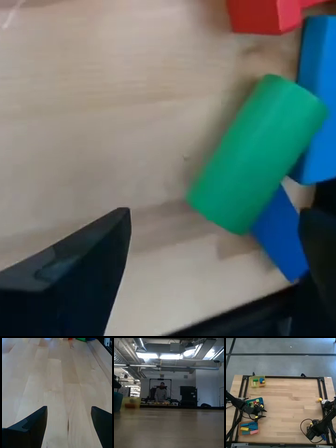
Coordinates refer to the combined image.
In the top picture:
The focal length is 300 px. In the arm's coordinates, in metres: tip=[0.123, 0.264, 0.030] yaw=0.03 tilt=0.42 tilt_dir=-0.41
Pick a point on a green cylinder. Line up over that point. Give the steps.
Green cylinder: pixel (256, 153)
Spot straight below the gripper: (195, 186)
Gap right in the picture ≈ 0.022 m
Gap up in the picture ≈ 0.015 m
Picture right, in the arm's axes = (cos(yaw), sin(yaw)) = (cos(0.03), sin(0.03)) = (1.000, 0.030)
Picture up, in the arm's axes = (-sin(yaw), cos(yaw)) = (-0.030, 1.000)
Move = gap right × picture right + gap up × picture up = 0.022 × (1.000, 0.030) + 0.015 × (-0.030, 1.000) = (0.022, 0.016) m
Goal = tip + move = (0.123, 0.264) + (0.022, 0.016) = (0.145, 0.280) m
Length of the move = √(0.022² + 0.016²) = 0.027 m
Lined up already (within 0.02 m)? 0.027 ≥ 0.02, so no
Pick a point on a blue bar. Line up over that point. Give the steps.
Blue bar: pixel (331, 94)
Spot straight below the gripper: (195, 186)
Gap right in the picture ≈ 0.067 m
Gap up in the picture ≈ 0.030 m
Picture right, in the arm's axes = (cos(yaw), sin(yaw)) = (cos(0.03), sin(0.03)) = (1.000, 0.030)
Picture up, in the arm's axes = (-sin(yaw), cos(yaw)) = (-0.030, 1.000)
Move = gap right × picture right + gap up × picture up = 0.067 × (1.000, 0.030) + 0.030 × (-0.030, 1.000) = (0.066, 0.032) m
Goal = tip + move = (0.123, 0.264) + (0.066, 0.032) = (0.189, 0.296) m
Length of the move = √(0.066² + 0.032²) = 0.073 m
Lined up already (within 0.02 m)? 0.073 ≥ 0.02, so no
